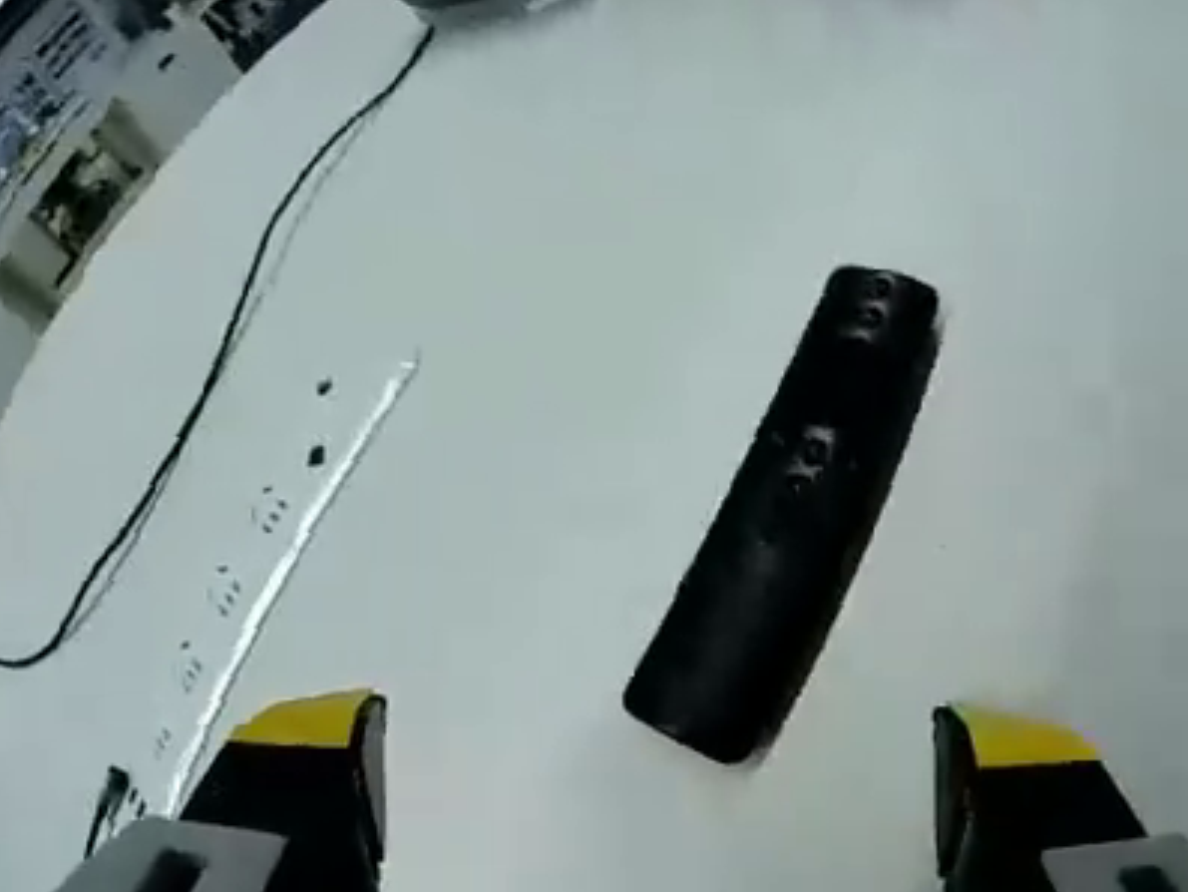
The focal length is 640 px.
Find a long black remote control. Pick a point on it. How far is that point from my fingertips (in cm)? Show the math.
Where the fingertips would meet: pixel (654, 635), depth ~ 12.4 cm
Long black remote control: pixel (737, 642), depth ~ 15.4 cm
Ahead = object depth - fingertip depth = 15.4 - 12.4 = 3.0 cm
Right of the fingertips ~ 2.1 cm
Down from the fingertips ~ 1.4 cm
Total distance = sqrt(ahead**2 + right**2 + down**2) = sqrt(3.0**2 + 2.1**2 + 1.4**2) = 3.9 cm
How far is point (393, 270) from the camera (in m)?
0.277
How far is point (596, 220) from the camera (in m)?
0.257
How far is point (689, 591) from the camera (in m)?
0.165
